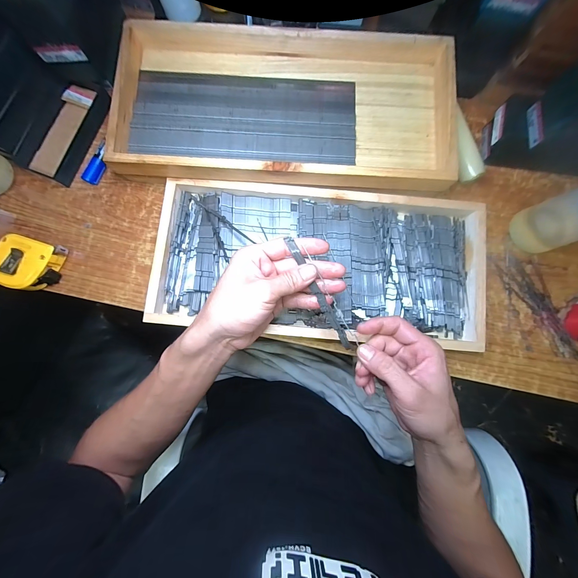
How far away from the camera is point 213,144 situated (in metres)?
0.342

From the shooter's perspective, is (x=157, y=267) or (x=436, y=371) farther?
(x=157, y=267)

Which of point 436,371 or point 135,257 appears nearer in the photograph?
point 436,371

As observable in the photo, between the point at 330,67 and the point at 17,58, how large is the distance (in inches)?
15.58

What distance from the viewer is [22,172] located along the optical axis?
371mm

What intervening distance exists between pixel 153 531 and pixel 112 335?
65.4 cm

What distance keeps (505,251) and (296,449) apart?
0.400m

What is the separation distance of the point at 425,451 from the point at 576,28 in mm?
497

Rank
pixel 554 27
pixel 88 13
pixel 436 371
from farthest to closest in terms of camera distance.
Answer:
pixel 88 13
pixel 554 27
pixel 436 371

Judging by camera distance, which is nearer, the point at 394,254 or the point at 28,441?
the point at 394,254

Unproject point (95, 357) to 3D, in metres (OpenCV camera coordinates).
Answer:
(-0.547, 0.195, 0.721)

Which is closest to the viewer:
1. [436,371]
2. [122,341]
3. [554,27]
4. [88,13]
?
[436,371]

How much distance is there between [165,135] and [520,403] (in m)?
1.545

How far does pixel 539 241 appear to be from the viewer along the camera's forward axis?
35.0 cm

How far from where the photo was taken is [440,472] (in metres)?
0.261

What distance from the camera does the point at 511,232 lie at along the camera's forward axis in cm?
36.6

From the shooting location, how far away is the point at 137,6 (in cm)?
40.0

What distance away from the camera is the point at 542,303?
352mm

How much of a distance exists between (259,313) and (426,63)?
0.422 m

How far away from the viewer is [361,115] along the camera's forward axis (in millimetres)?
351

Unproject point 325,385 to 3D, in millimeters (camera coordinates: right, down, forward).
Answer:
(72, 189, 501)

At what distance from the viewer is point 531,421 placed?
3.582 feet

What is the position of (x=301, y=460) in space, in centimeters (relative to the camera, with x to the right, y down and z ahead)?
(1.6, 21.2, 31.5)
